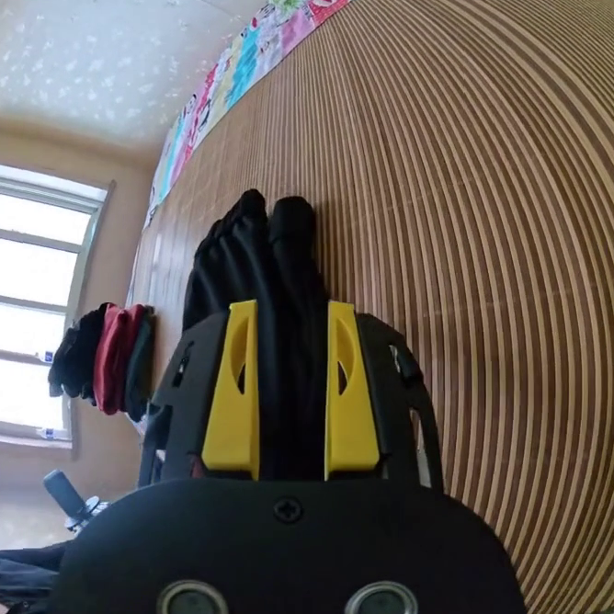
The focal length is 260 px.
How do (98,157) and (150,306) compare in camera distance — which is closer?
(150,306)

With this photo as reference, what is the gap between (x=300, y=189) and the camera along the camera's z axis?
11.50 inches

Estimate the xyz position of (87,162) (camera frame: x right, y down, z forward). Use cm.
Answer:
(-153.9, -105.2, 123.9)

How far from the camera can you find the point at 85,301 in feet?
4.11

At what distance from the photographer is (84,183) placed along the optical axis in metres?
1.24

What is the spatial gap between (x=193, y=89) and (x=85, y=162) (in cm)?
98.1

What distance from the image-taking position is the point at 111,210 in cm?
139.5

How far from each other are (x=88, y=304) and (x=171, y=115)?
130.5cm

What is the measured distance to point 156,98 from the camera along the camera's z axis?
1.05 metres

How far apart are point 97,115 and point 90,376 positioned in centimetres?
162.3

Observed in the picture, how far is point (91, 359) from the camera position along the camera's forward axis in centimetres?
67.0

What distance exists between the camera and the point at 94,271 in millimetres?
1304

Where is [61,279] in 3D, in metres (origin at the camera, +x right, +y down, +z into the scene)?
(-1.690, -0.197, 1.263)

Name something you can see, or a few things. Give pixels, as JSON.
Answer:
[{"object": "striped bamboo mat", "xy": [508, 229]}]

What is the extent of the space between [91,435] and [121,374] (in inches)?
49.76

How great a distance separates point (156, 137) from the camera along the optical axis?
52.53 inches
